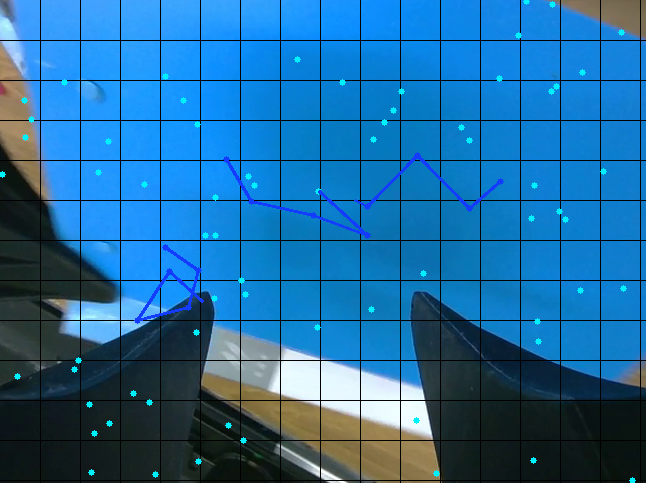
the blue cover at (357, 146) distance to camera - 0.14m
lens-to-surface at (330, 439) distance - 0.34m
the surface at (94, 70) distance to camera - 0.14m
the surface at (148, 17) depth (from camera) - 0.13m
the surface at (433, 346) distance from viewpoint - 0.12m
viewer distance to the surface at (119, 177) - 0.18m
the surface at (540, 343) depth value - 0.19m
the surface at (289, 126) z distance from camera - 0.14m
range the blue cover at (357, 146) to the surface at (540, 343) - 0.13m
